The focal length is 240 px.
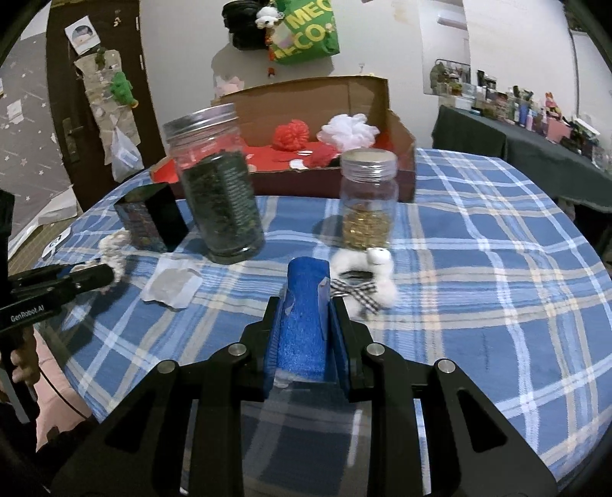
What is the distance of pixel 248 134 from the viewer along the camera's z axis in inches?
19.15

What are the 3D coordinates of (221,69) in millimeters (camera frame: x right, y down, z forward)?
(-494, -1050, 1068)

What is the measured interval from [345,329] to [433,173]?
31.3 centimetres

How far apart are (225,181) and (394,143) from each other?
0.258 m

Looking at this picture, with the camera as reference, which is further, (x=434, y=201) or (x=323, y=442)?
(x=434, y=201)

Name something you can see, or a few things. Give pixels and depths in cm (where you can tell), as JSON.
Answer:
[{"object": "open cardboard box", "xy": [306, 99], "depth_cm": 41.8}, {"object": "red yarn ball", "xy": [291, 133], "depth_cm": 40.7}, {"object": "gingham bow", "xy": [362, 296], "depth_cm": 14.1}, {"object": "cluttered side table", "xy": [535, 149]}, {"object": "dark printed tin", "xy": [153, 222], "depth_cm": 19.9}, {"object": "white pouf", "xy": [349, 130], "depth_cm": 35.7}]

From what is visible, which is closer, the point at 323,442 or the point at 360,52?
the point at 323,442

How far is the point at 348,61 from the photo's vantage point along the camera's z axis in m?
0.952

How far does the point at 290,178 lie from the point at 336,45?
1044mm

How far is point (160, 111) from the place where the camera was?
50.59 inches

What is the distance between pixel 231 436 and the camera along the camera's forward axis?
0.141 feet

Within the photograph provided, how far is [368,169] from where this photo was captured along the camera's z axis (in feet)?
0.482

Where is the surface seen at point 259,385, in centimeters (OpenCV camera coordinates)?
(-1.5, 4.6, 6.6)

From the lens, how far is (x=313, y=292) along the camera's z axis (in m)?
0.121

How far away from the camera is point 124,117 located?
3.288 ft

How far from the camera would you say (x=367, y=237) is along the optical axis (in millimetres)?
180

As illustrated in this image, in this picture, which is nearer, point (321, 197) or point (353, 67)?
point (321, 197)

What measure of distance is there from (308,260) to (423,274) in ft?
0.293
